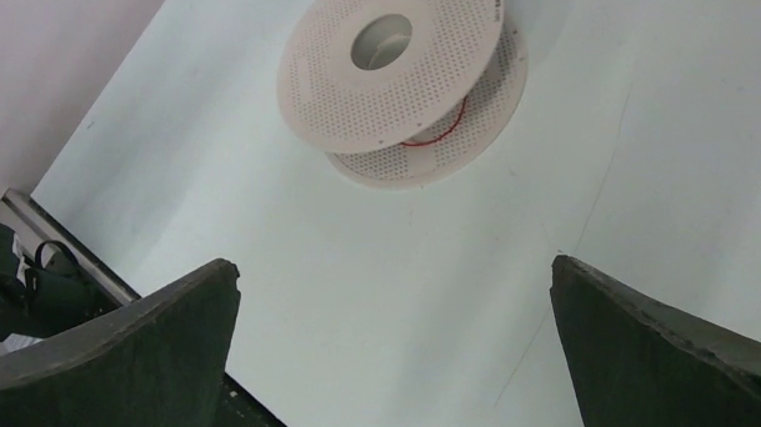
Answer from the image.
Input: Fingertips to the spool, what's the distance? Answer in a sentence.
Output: Measured from the fingertips, the spool is 27.3 cm away.
